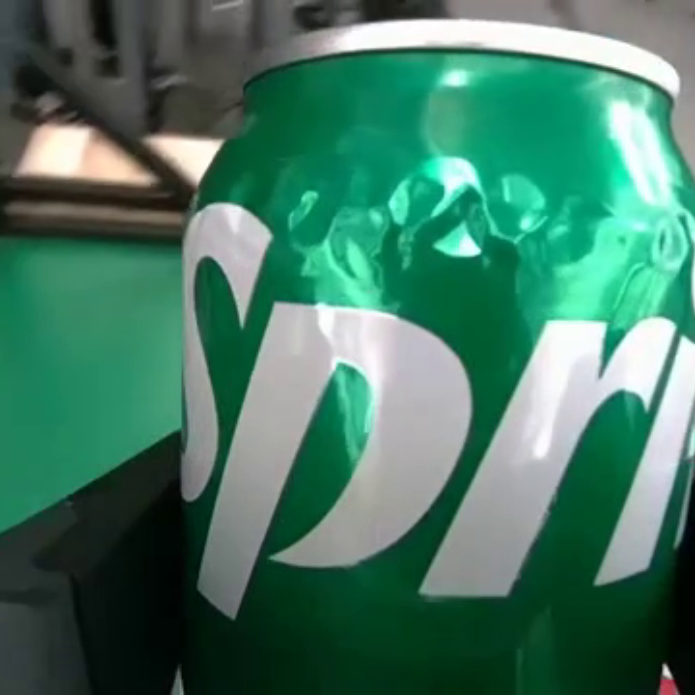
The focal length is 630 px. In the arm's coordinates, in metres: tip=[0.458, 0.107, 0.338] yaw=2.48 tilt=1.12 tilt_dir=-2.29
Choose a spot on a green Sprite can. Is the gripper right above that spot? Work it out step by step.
Green Sprite can: pixel (446, 348)
Where the gripper would land: (424, 451)
Error right in the picture ~ -0.010 m, after correcting for the viewing angle (in raw pixels, the point is right of the landing spot)
Error up in the picture ~ -0.024 m, after correcting for the viewing angle (in raw pixels, the point is above the landing spot)
Picture right, in the arm's axes = (cos(yaw), sin(yaw)) = (cos(2.48), sin(2.48)) = (-0.789, 0.614)
Picture up, in the arm's axes = (-sin(yaw), cos(yaw)) = (-0.614, -0.789)
Move = error right * picture right + error up * picture up = -0.010 * (-0.789, 0.614) + (-0.024) * (-0.614, -0.789) = (0.023, 0.013) m
Target = tip + move = (0.458, 0.107) + (0.023, 0.013) = (0.481, 0.120) m
Length of the move = sqrt(0.023**2 + 0.013**2) = 0.026 m
Lined up (within 0.02 m)? 0.026 >= 0.02, so no
